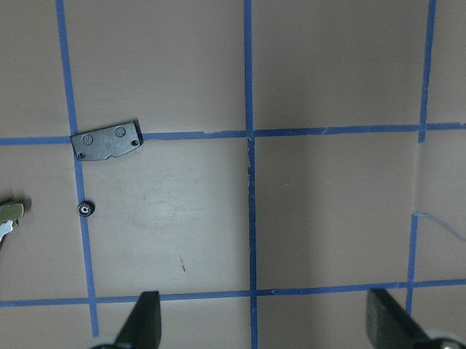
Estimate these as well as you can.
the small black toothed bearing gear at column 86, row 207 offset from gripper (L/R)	left 0.222 m
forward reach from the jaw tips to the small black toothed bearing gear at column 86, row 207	0.308 m
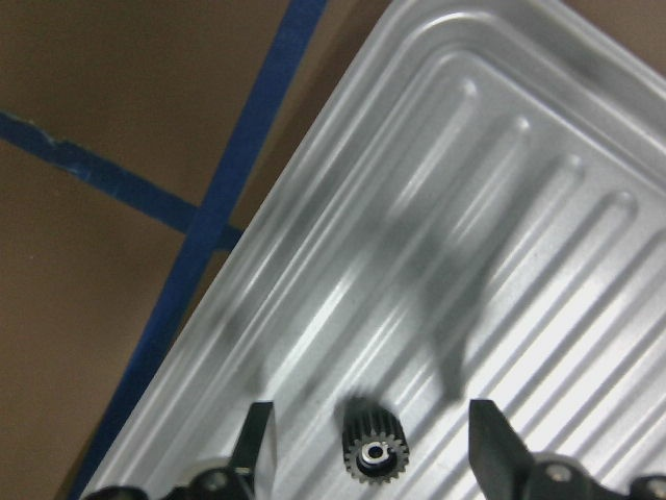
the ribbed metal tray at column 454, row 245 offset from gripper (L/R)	right 0.025 m
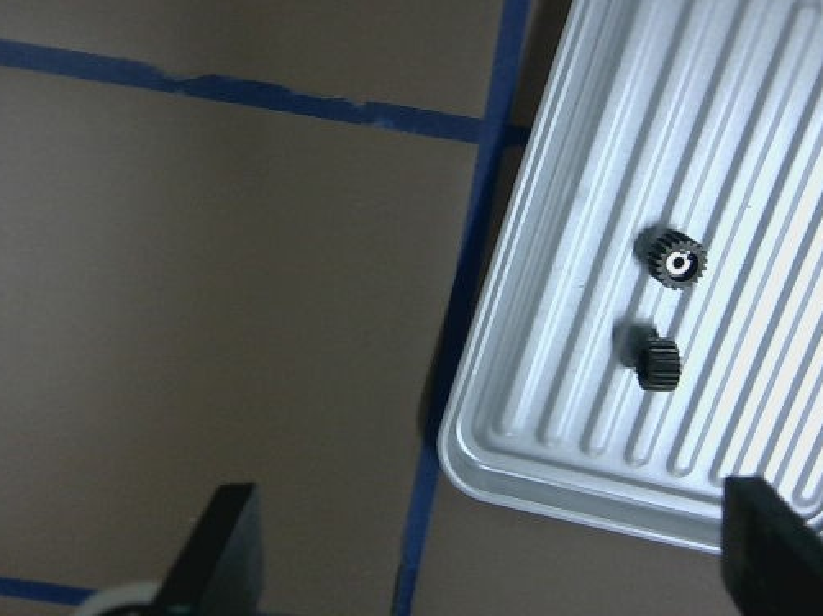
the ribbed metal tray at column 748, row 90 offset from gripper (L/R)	right 0.111 m
